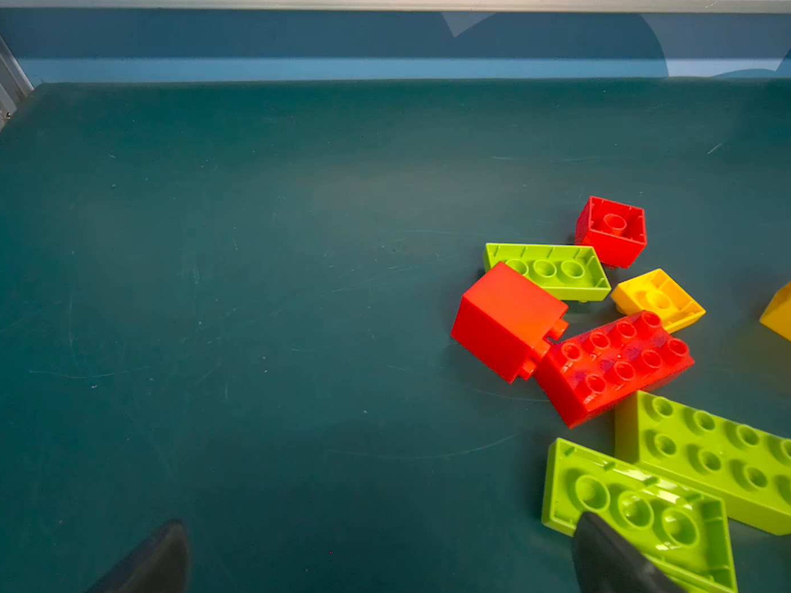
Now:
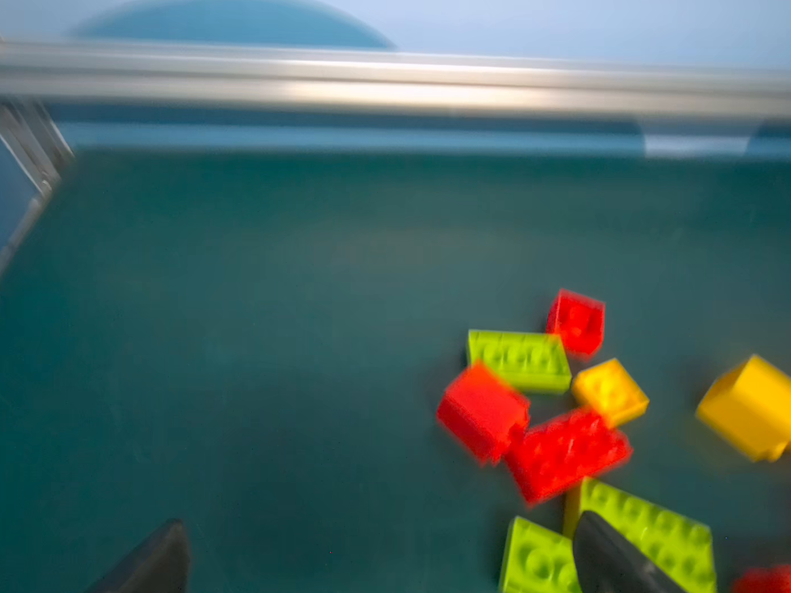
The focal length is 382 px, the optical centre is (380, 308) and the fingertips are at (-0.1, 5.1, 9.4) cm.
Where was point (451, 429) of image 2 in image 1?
[469, 349]
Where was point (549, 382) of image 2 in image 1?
[585, 293]
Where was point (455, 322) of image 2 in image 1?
[467, 242]
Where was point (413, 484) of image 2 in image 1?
[428, 408]
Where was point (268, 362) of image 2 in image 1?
[251, 286]
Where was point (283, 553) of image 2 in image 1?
[272, 492]
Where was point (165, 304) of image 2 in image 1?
[132, 230]
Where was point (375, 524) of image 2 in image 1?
[383, 454]
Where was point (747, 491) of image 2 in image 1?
out of view
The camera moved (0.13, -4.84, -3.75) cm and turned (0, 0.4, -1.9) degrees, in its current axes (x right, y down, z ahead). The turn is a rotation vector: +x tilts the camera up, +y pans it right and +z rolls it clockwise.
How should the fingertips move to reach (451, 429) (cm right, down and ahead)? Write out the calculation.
Same point in image 1: (469, 349)
Lens distortion: small, but non-square pixels can throw off triangulation
Depth ≈ 23.3 cm
Right of the camera ≈ 4.3 cm
Down from the camera ≈ 6.9 cm
From the fingertips = (right, down, depth) - fingertips = (4.3, 6.9, 23.3) - (-0.1, 5.1, 9.4) = (4.4, 1.8, 13.9) cm
If I closed now, would that point be between the fingertips? no
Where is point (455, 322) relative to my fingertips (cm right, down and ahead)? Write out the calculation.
Same point in image 1: (467, 242)
Lens distortion: small
With the camera's turn undone = (467, 242) rotated by (0, -0.4, 1.9) degrees = (466, 245)
Parallax in y = 245 - 322 = -77 px
Pixels from centre = 245 - 308 = -63 px
Depth = (focal length · move down - pixels from centre · move ahead) / parallax = (382 · (-4.84) - (-63) · (-3.75)) / (-77) = (-1848.88 - 236.25) / (-77) = -2085.13 / (-77) = 27.1 cm
Right of the camera = (x - centre x) · depth / focal length = (455 - 380) · 27.1 / 382 = 5.3 cm
Down from the camera = (y - centre y) · depth / focal length = (322 - 308) · 27.1 / 382 = 1.0 cm
From the fingertips = (right, down, depth) - fingertips = (5.3, 1.0, 27.1) - (-0.1, 5.1, 9.4) = (5.4, -4.1, 17.7) cm
If I closed now, would that point be between the fingertips? no
